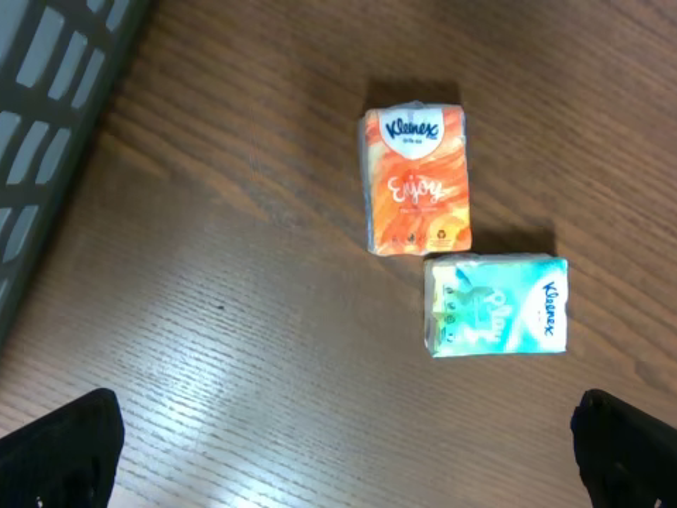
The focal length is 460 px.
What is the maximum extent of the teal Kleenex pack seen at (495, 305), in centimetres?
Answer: about 7 centimetres
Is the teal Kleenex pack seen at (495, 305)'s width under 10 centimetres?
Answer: yes
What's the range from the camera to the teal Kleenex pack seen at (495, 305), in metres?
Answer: about 0.24 metres
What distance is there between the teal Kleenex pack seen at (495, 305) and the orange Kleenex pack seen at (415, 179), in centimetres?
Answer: about 8 centimetres
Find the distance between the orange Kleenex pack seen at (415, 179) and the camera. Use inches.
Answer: about 9 inches
